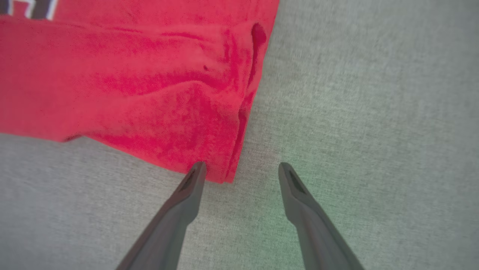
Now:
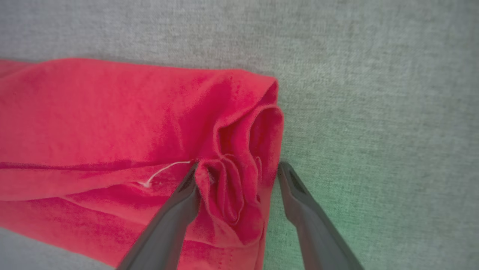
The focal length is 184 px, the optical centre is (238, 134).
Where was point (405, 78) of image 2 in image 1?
[355, 99]
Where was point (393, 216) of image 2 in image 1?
[344, 206]
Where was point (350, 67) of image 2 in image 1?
[318, 86]
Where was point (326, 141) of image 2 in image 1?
[297, 141]
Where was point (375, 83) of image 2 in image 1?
[334, 100]
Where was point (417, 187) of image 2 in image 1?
[361, 182]
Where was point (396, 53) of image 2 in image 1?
[349, 80]
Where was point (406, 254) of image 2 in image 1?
[353, 238]
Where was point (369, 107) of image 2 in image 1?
[329, 117]
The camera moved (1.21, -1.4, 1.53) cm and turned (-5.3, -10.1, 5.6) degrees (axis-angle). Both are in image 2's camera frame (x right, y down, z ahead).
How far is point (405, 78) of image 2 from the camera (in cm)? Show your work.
Same point in image 1: (355, 99)
Lens distortion: too large to triangulate
Depth ~ 8.2 cm
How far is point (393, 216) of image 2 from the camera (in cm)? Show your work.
Same point in image 1: (344, 206)
Lens distortion: too large to triangulate
Depth ~ 9.0 cm
